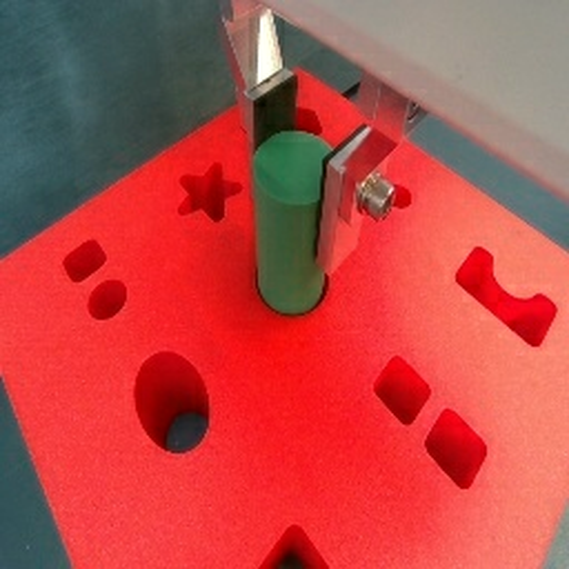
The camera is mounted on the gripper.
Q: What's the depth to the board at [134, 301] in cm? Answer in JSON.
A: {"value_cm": 16.3}
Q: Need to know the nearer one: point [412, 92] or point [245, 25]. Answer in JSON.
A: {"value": "point [412, 92]"}
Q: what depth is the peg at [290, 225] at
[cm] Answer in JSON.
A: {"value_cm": 12.6}
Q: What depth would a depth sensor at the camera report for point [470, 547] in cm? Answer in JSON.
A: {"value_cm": 11.6}
